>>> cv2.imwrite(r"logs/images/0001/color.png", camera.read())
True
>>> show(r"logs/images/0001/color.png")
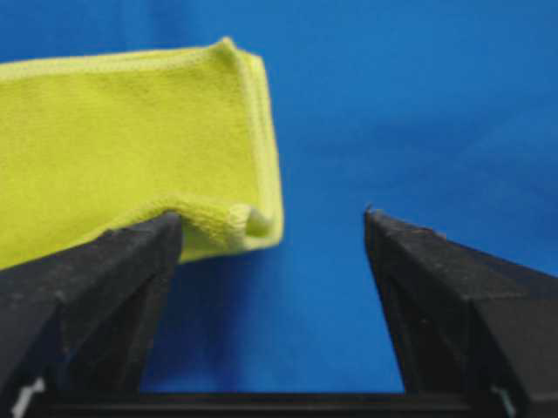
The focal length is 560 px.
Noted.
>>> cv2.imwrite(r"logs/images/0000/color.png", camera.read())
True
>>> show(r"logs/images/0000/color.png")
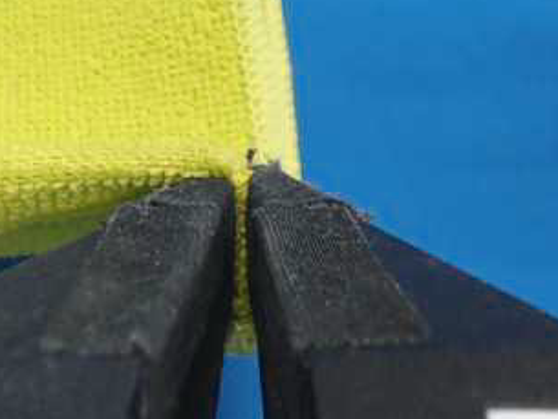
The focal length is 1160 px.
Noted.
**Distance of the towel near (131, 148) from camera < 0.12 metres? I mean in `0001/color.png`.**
no

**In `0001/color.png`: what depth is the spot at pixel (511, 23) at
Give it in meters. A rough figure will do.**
0.23

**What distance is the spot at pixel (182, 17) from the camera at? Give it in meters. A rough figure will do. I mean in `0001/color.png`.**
0.21

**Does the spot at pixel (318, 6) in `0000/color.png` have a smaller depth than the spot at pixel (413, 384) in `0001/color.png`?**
no

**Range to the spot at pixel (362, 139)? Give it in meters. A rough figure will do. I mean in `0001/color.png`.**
0.21

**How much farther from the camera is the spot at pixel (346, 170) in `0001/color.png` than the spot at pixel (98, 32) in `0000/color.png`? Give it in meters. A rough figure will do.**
0.03

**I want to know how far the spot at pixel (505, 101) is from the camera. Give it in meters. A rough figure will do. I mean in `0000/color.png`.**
0.20

